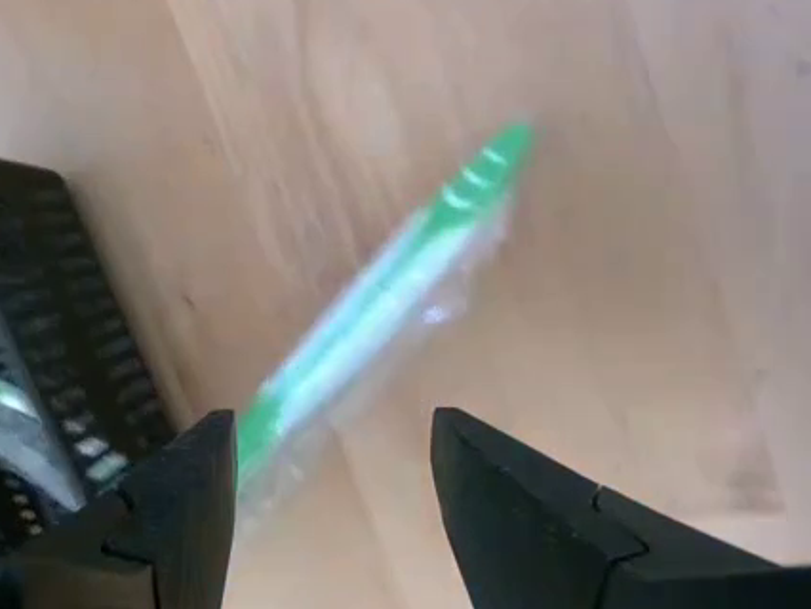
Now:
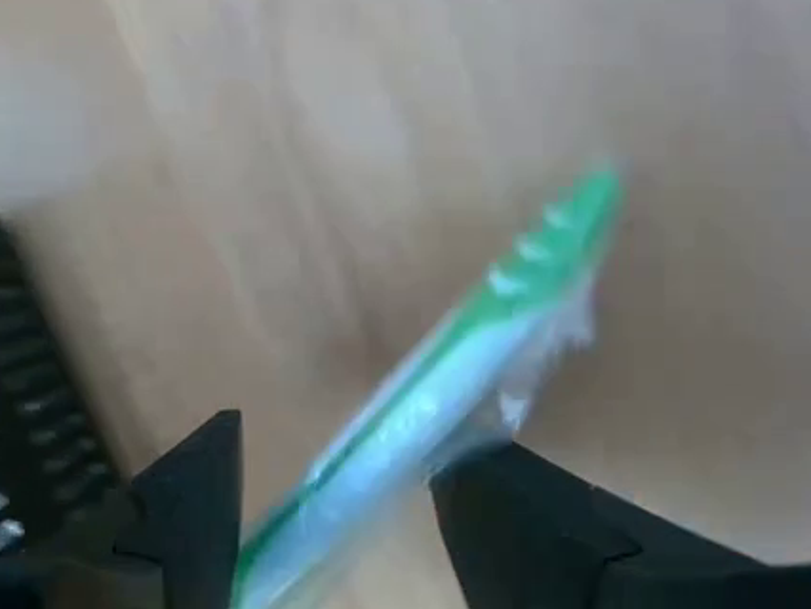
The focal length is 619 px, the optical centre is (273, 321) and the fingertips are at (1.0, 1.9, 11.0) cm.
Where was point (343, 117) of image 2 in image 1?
[354, 104]
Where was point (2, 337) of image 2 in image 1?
[73, 272]
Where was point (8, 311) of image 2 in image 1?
[77, 251]
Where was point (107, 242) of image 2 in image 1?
[158, 197]
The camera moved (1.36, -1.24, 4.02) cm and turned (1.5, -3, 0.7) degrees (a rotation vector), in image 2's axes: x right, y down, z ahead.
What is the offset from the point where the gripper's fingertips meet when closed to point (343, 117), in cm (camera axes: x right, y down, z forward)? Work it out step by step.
Same point in image 1: (354, 104)
Lens distortion: small
Corrected for the turn = (354, 104) rotated by (-1.5, 3, -0.7) degrees = (384, 119)
Shift in x = 384 - 343 = 41 px
Pixels from centre = 384 - 273 = 111 px
Depth = (focal length × move right - pixels from centre × move ahead) / shift = (619 × 1.36 - 111 × 4.02) / 41 = (841.84 - 446.22) / 41 = 395.62 / 41 = 9.6 cm
Right of the camera = (x - centre x) × depth / focal length = (343 - 273) × 9.6 / 619 = 1.1 cm
Down from the camera = (y - centre y) × depth / focal length = (117 - 321) × 9.6 / 619 = -3.2 cm
From the fingertips = (right, down, depth) - fingertips = (1.1, -3.2, 9.6) - (1.0, 1.9, 11.0) = (0.1, -5.1, -1.4) cm
Would the fingertips close on that exact spot? no
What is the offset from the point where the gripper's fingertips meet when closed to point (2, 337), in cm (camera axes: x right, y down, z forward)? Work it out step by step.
Same point in image 1: (73, 272)
Lens distortion: small
Corrected for the turn = (73, 272) rotated by (-1.5, 3, -0.7) degrees = (108, 291)
Shift in x = 108 - 2 = 106 px
Pixels from centre = 108 - 273 = -165 px
Depth = (focal length × move right - pixels from centre × move ahead) / shift = (619 × 1.36 - (-165) × 4.02) / 106 = (841.84 - (-663.3)) / 106 = 1505.14 / 106 = 14.2 cm
Right of the camera = (x - centre x) × depth / focal length = (2 - 273) × 14.2 / 619 = -6.2 cm
Down from the camera = (y - centre y) × depth / focal length = (337 - 321) × 14.2 / 619 = 0.4 cm
From the fingertips = (right, down, depth) - fingertips = (-6.2, 0.4, 14.2) - (1.0, 1.9, 11.0) = (-7.2, -1.5, 3.2) cm
Would the fingertips close on that exact spot? no
